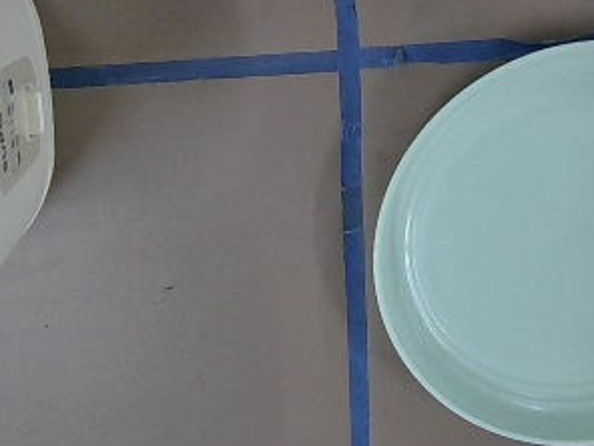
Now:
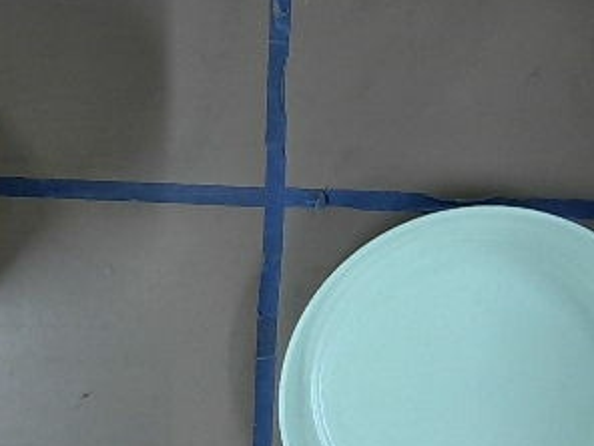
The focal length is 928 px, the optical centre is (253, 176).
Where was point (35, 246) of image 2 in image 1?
[100, 138]
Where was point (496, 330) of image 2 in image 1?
out of view
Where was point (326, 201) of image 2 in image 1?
[403, 59]
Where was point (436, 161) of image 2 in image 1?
[520, 2]
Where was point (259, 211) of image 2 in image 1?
[334, 77]
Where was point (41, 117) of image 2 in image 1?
out of view
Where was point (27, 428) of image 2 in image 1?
[113, 328]
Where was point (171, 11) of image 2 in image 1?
out of view
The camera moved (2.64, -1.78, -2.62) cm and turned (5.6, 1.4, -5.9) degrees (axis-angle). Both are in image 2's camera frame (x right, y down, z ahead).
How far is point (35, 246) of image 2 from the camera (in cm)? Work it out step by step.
Same point in image 1: (100, 138)
Lens distortion: small
Corrected for the turn = (100, 138) rotated by (-5.6, -1.4, 5.9) degrees = (77, 212)
Disparity in x = 77 − 35 = 42 px
Pixels from centre = 77 − 253 = -176 px
Depth = (focal length × move right − pixels from centre × move ahead) / disparity = (928 × 2.64 − (-176) × (-2.62)) / 42 = (2449.92 − 461.12) / 42 = 1988.8 / 42 = 47.4 cm
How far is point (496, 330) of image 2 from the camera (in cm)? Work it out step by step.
Same point in image 1: out of view, so can't triangulate
Depth by eye ≈ 46.7 cm
